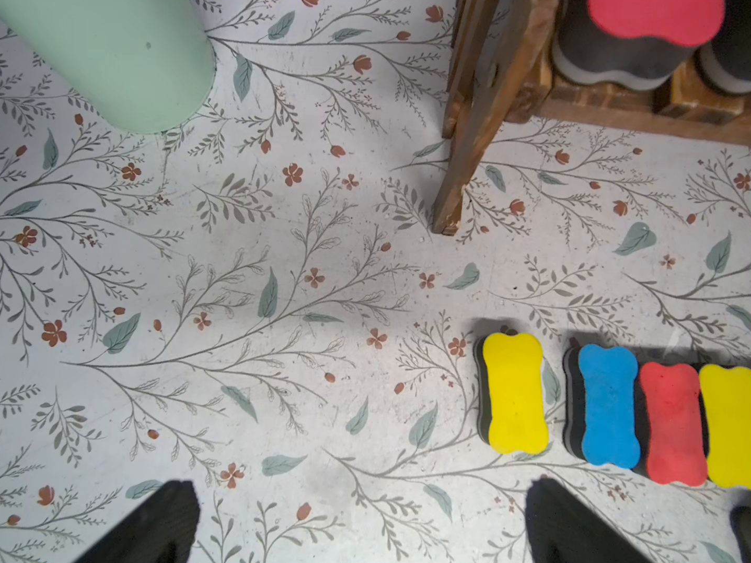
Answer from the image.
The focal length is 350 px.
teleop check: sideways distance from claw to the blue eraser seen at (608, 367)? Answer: right 164 millimetres
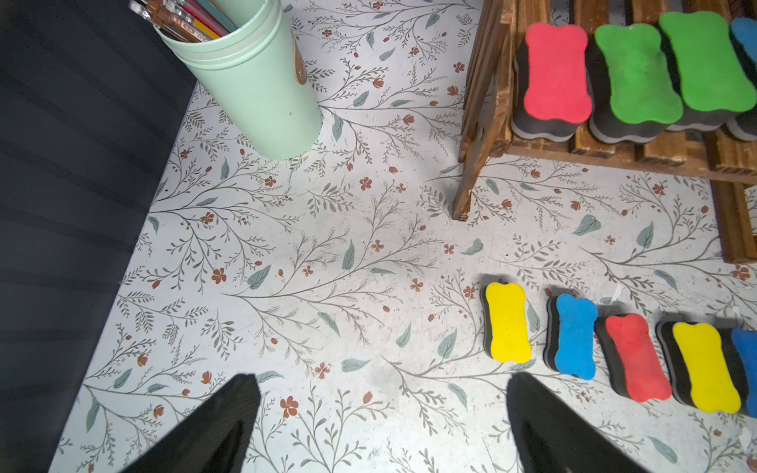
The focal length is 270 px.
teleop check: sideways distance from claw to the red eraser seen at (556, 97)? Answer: right 104 millimetres
